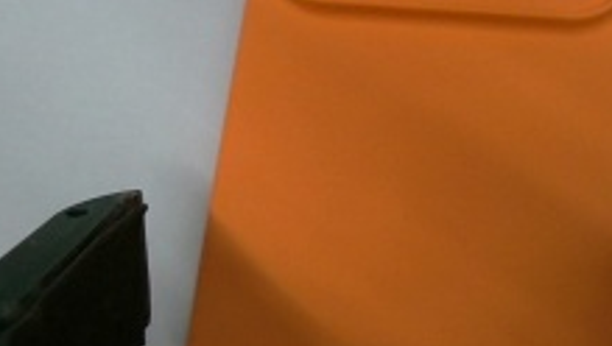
From the viewpoint of this photo, the case at (437, 219) is 3 inches away.
The point at (238, 235) appears at a camera distance of 4 inches.
The range from the camera to the point at (353, 48) is 4 inches.
Relative to the camera, the point at (375, 20) sits at a depth of 4 inches.
From the viewpoint of this photo, the point at (233, 85) is 4 inches away.
From where the picture was taken, the point at (451, 20) is about 4 inches away.
From the lens, the point at (585, 207) is about 3 inches away.
